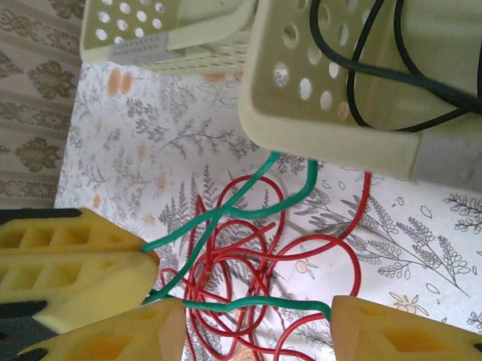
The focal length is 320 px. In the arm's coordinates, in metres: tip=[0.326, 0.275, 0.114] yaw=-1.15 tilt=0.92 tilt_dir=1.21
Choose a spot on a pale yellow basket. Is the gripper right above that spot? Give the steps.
Pale yellow basket: pixel (165, 36)
Where the gripper would land: (383, 279)
Error right in the picture ~ -0.074 m
Error up in the picture ~ 0.133 m
Picture right, in the arm's axes = (cos(yaw), sin(yaw)) = (cos(-1.15), sin(-1.15)) = (0.408, -0.913)
Picture up, in the arm's axes = (-sin(yaw), cos(yaw)) = (0.913, 0.408)
Move = error right * picture right + error up * picture up = -0.074 * (0.408, -0.913) + 0.133 * (0.913, 0.408) = (0.091, 0.122) m
Goal = tip + move = (0.326, 0.275) + (0.091, 0.122) = (0.417, 0.397) m
Length of the move = sqrt(0.091**2 + 0.122**2) = 0.152 m
Lined up (within 0.02 m)? 0.152 >= 0.02, so no
